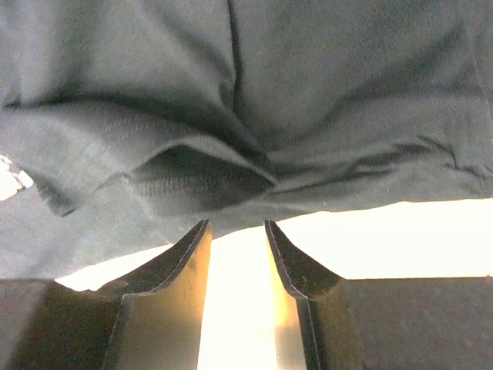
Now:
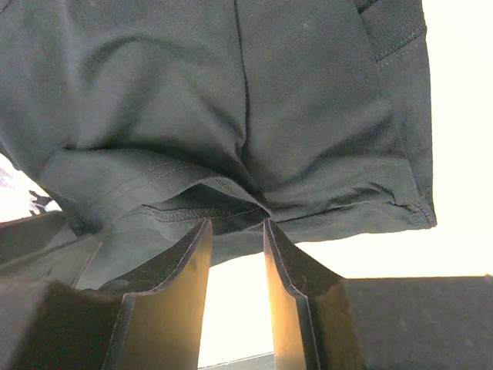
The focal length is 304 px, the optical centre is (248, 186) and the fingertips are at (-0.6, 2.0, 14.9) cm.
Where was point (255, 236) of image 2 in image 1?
[260, 207]
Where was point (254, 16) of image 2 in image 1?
out of view
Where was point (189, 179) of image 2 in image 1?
[156, 141]
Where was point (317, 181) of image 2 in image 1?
[340, 135]
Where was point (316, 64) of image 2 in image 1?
out of view
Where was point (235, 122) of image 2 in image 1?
[218, 55]
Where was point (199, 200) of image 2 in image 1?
[182, 166]
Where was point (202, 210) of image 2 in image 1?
[187, 178]
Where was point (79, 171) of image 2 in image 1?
[27, 134]
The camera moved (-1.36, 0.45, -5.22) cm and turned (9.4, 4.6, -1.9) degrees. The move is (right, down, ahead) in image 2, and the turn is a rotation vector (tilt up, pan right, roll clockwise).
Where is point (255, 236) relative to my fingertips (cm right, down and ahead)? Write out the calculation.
Match in image 1: (260, 207)
Lens distortion: small
Without the rotation = (260, 207) rotated by (-9.4, -4.6, 1.9) degrees = (234, 258)
Disparity in y = 258 − 236 = 22 px
Pixels from centre = 258 − 186 = 72 px
Depth = (focal length × move down − pixels from centre × move ahead) ÷ disparity = (304 × 0.45 − 72 × (-5.22)) ÷ 22 = (136.8 − (-375.84)) ÷ 22 = 512.64 ÷ 22 = 23.3 cm
Right of the camera = (x − centre x) × depth ÷ focal length = (255 − 248) × 23.3 ÷ 304 = 0.5 cm
Down from the camera = (y − centre y) × depth ÷ focal length = (236 − 186) × 23.3 ÷ 304 = 3.8 cm
From the fingertips = (right, down, depth) − fingertips = (0.5, 3.8, 23.3) − (-0.6, 2.0, 14.9) = (1.1, 1.8, 8.4) cm
Between the fingers? no
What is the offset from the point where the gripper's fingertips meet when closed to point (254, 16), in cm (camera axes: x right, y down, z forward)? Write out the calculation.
Match in image 1: out of view, so can't triangulate
Estimated depth ≈ 15.9 cm
Right of the camera = (x − centre x) × depth ÷ focal length = (254 − 248) × 15.9 ÷ 304 = 0.3 cm
Down from the camera = (y − centre y) × depth ÷ focal length = (16 − 186) × 15.9 ÷ 304 = -8.9 cm
From the fingertips = (right, down, depth) − fingertips = (0.3, -8.9, 15.9) − (-0.6, 2.0, 14.9) = (0.9, -10.9, 1.0) cm
Between the fingers? no
